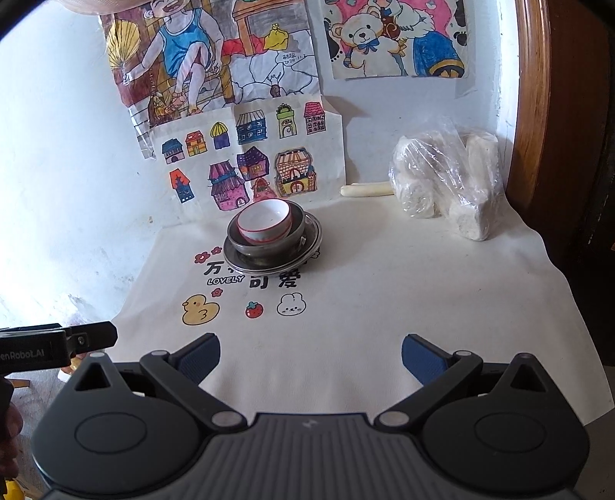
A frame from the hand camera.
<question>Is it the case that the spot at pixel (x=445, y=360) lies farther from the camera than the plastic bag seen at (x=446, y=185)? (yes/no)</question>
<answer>No.</answer>
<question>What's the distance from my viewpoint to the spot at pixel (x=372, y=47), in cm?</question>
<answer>37.6</answer>
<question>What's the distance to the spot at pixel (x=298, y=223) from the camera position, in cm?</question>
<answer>43.8</answer>
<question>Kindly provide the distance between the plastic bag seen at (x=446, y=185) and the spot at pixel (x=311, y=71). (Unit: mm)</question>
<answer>298</answer>
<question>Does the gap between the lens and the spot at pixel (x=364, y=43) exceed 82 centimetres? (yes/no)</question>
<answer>No.</answer>
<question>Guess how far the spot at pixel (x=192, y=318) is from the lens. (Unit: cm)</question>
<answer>40.6</answer>
